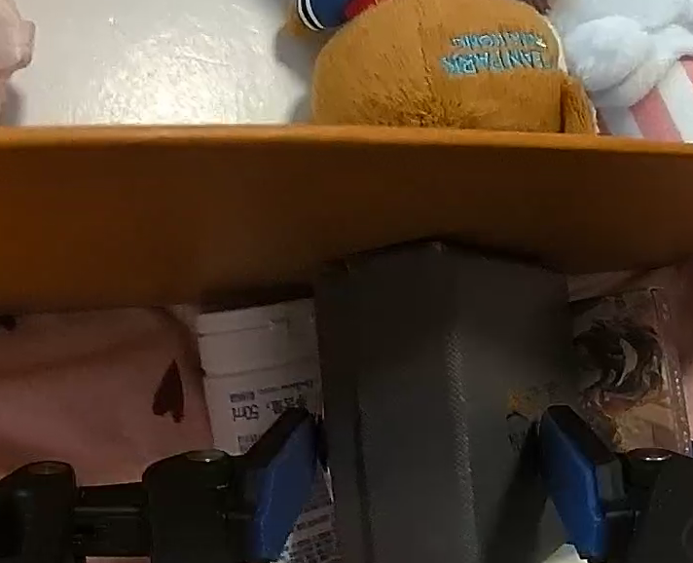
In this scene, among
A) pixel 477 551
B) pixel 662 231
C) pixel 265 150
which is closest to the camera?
pixel 265 150

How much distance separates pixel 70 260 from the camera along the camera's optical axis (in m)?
0.122

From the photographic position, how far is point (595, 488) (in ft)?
0.332

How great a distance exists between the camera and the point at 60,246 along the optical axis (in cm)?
11.2

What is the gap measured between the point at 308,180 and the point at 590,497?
61 mm

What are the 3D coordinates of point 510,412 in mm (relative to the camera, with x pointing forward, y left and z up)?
(133, -31, -25)

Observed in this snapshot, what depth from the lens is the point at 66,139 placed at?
0.067 m

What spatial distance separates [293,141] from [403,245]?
60 millimetres

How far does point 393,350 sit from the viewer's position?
130 mm

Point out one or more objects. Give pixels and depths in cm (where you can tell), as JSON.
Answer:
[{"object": "white bottle", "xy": [262, 382], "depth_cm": 17.9}, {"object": "black box", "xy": [442, 431], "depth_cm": 12.5}, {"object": "orange box", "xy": [237, 206]}]

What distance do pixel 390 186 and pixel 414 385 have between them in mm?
45

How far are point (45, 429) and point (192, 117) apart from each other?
0.094 m

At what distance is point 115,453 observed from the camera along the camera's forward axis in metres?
0.169

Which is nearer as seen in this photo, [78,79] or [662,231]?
[662,231]

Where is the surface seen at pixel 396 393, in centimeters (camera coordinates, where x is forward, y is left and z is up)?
(12.9, -0.9, -2.0)

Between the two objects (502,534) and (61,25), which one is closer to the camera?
(502,534)

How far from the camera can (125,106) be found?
193 mm

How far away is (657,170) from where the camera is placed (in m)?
0.112
